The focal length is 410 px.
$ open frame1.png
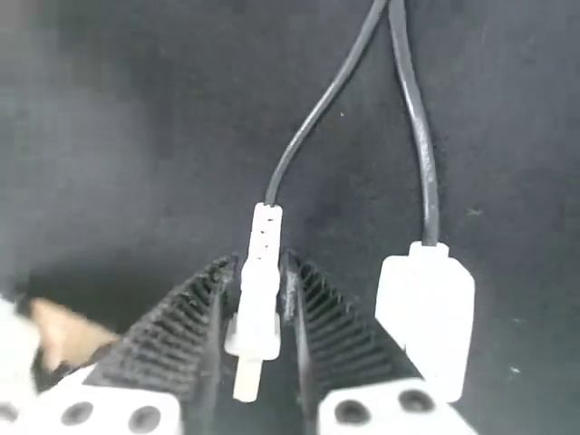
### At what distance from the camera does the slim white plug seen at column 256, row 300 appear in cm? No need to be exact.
Approximately 12 cm.

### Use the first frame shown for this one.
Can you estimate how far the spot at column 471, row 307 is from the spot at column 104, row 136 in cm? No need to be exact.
Approximately 15 cm.

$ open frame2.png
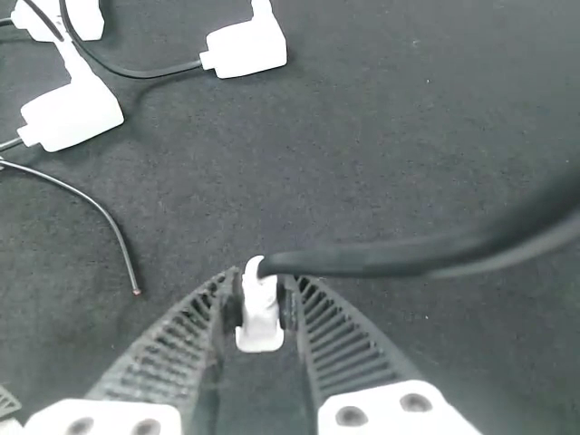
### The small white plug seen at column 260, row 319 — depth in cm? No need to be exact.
Approximately 12 cm.

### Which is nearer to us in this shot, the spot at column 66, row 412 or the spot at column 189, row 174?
The spot at column 66, row 412.

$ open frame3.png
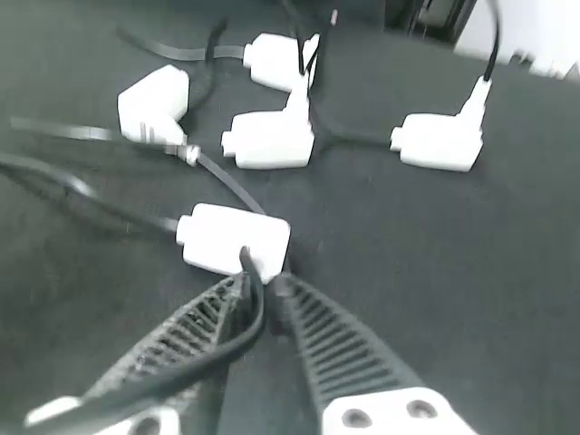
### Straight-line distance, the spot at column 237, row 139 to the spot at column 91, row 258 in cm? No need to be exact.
Approximately 11 cm.

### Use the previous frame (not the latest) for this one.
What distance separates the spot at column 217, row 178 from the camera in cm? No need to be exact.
Approximately 24 cm.

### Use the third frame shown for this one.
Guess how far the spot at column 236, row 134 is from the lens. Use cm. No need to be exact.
Approximately 25 cm.

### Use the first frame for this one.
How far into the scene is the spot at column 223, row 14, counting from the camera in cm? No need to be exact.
Approximately 14 cm.

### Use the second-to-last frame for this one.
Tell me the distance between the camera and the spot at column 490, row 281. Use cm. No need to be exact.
Approximately 21 cm.

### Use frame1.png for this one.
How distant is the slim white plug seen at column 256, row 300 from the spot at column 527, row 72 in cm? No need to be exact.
Approximately 11 cm.

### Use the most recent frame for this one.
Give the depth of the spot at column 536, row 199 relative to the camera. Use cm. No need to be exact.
Approximately 26 cm.

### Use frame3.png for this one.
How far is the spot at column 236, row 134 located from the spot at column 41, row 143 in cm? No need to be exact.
Approximately 12 cm.

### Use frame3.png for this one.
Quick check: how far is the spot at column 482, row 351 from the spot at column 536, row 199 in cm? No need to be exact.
Approximately 12 cm.

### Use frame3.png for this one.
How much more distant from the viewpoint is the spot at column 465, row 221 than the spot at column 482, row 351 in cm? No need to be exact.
Approximately 5 cm.

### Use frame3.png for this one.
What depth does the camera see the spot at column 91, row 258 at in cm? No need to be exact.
Approximately 21 cm.

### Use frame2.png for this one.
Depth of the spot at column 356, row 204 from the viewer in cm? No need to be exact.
Approximately 23 cm.

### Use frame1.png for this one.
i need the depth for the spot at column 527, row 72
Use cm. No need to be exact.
Approximately 13 cm.

